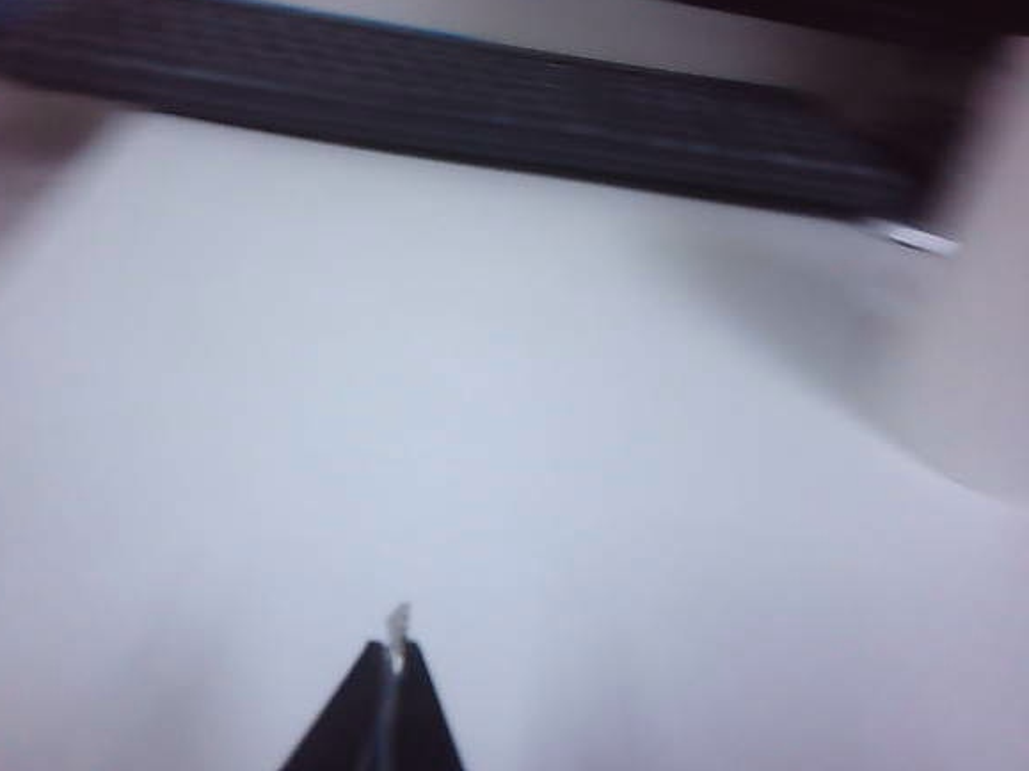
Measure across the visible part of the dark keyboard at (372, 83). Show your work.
Physical size ≈ 43.4 cm
Endpoints: (17, 24), (899, 171)
Size in the image = √((899 - 17)² + (171 - 24)²) = 894 px
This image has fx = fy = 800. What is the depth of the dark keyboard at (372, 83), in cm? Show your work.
Distance from the camera = focal length · physical size / size in the image = 800 · 43.4 / 894 = 38.8 cm
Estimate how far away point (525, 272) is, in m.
0.324
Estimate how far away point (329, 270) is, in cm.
30.0
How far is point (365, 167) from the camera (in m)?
0.372
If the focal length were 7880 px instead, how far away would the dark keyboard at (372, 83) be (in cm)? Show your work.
Distance from the camera = focal length · physical size / size in the image = 7880 · 43.4 / 894 = 382.5 cm
